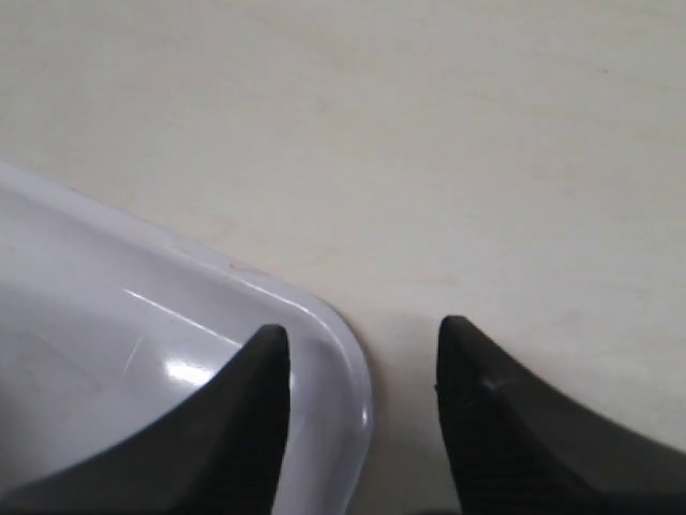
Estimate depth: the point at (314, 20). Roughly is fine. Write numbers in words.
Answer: eighteen centimetres
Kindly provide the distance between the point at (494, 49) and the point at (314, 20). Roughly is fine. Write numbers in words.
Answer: six centimetres
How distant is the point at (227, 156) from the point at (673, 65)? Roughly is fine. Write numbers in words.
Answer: thirteen centimetres
